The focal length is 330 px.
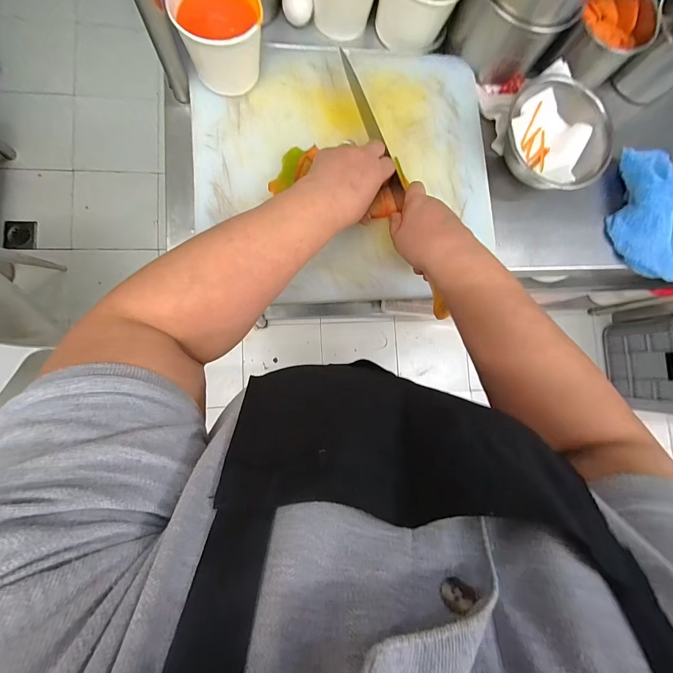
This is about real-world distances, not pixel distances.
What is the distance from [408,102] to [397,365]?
3.337 feet

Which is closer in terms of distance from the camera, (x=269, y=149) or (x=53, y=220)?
(x=269, y=149)

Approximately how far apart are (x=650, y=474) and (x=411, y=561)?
19.2 cm

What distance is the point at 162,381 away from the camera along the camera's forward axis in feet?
0.65

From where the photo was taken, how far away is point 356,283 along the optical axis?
1.383ft

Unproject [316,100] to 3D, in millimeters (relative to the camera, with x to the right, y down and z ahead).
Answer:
(-27, -314, 436)

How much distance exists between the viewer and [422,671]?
9.2 cm

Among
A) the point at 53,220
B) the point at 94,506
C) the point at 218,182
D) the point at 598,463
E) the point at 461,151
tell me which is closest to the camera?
the point at 94,506

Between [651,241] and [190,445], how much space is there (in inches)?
25.01

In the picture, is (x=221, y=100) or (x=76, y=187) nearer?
(x=221, y=100)

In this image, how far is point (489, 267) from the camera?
11.56 inches

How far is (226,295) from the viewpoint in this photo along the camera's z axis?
259 millimetres

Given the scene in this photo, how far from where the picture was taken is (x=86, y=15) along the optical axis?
1.31m

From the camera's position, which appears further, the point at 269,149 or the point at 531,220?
the point at 531,220

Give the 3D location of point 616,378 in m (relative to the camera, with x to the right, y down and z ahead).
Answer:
(1.184, 0.180, 1.386)

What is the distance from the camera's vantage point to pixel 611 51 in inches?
17.35

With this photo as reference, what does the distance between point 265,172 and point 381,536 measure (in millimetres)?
420

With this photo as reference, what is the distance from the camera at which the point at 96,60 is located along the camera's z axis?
4.404ft

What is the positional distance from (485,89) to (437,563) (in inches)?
23.54

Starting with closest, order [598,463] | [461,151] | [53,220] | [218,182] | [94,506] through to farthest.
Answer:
[94,506] < [598,463] < [218,182] < [461,151] < [53,220]

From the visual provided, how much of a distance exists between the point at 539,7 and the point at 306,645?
0.63m

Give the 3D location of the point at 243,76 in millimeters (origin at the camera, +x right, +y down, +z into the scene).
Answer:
(-116, -325, 410)

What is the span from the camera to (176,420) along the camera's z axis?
7.06 inches
